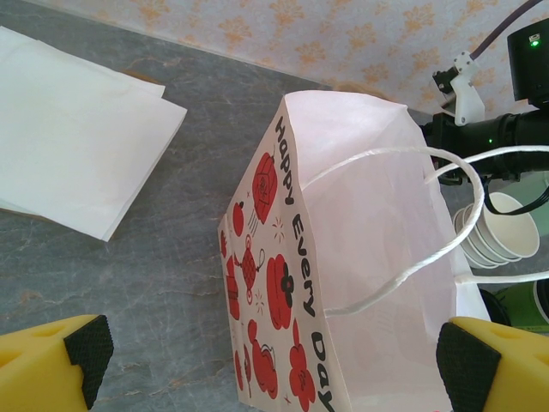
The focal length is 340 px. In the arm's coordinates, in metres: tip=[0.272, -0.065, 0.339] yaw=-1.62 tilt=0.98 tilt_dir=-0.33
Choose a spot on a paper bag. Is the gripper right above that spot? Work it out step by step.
Paper bag: pixel (307, 249)
Spot straight below the gripper: (164, 365)
Gap right in the image ≈ 0.049 m
Gap up in the image ≈ 0.053 m
Image right, in the arm's axes = (cos(yaw), sin(yaw)) = (cos(-1.62), sin(-1.62)) = (-0.049, -0.999)
Image up, in the arm's axes = (-sin(yaw), cos(yaw)) = (0.999, -0.049)
Move = gap right × image right + gap up × image up = 0.049 × (-0.049, -0.999) + 0.053 × (0.999, -0.049) = (0.051, -0.052) m
New position = tip + move = (0.272, -0.065) + (0.051, -0.052) = (0.323, -0.117) m
Distance to move = √(0.051² + (-0.052)²) = 0.073 m
Lined up (within 0.02 m)? 0.073 ≥ 0.02, so no
